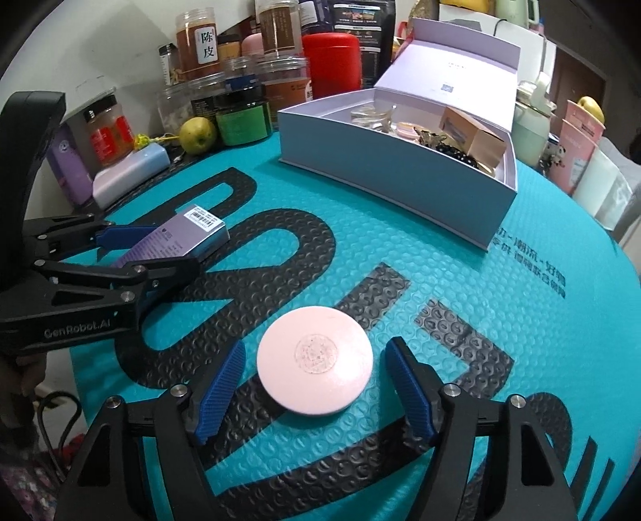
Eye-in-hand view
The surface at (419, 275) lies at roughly 0.149 meters from the camera.
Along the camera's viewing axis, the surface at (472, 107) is 0.242 meters out.
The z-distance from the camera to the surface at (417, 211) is 0.185 meters.
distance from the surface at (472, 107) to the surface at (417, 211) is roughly 0.245 meters
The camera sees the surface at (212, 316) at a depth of 0.135 meters.
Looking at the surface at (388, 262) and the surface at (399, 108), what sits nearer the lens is the surface at (388, 262).
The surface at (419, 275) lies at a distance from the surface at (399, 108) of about 0.310 meters.
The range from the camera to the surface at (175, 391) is 0.067 meters.
